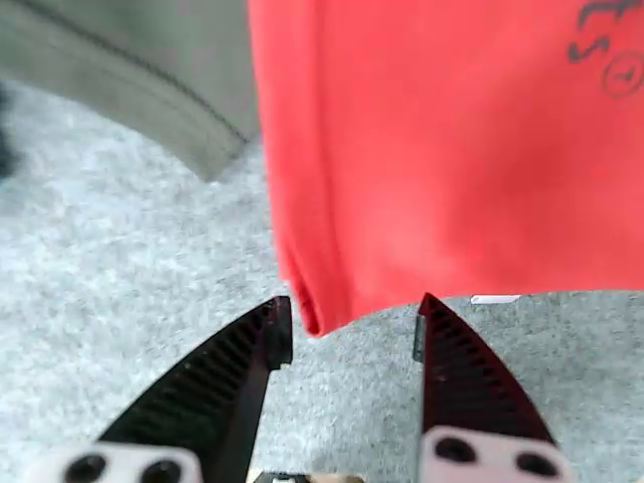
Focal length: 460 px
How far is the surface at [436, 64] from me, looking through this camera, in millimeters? about 124 millimeters
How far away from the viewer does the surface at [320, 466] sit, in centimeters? about 21.3 centimeters
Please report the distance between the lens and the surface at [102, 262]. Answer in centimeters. about 16.1 centimeters
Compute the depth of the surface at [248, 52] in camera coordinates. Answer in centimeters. about 12.5 centimeters
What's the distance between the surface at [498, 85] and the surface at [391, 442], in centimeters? about 15.8 centimeters
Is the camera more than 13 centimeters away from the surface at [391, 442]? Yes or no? yes
